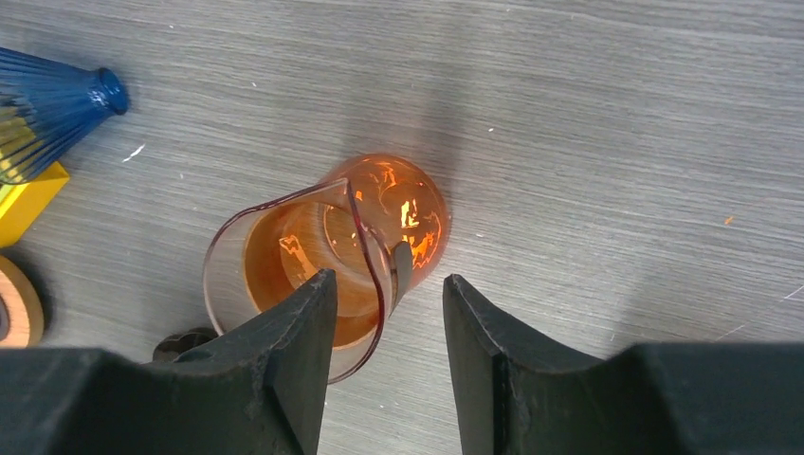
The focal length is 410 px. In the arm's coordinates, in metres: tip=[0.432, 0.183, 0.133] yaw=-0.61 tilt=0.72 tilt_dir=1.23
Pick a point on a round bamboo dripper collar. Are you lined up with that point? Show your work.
Round bamboo dripper collar: at (21, 305)
Spot straight below the gripper: (395, 274)
Offset right in the image: about -0.333 m
Offset up in the image: about -0.074 m
Image right, in the arm's axes = (cos(yaw), sin(yaw)) = (cos(-0.61), sin(-0.61)) = (0.820, -0.573)
Image up, in the arm's axes = (-sin(yaw), cos(yaw)) = (0.573, 0.820)
Move = offset right * image right + offset up * image up = -0.333 * (0.820, -0.573) + (-0.074) * (0.573, 0.820) = (-0.315, 0.130) m
New position = tip + move = (0.432, 0.183) + (-0.315, 0.130) = (0.117, 0.313) m
Distance to move = sqrt((-0.315)^2 + 0.130^2) = 0.341 m
Lined up (within 0.02 m)? 0.341 >= 0.02, so no
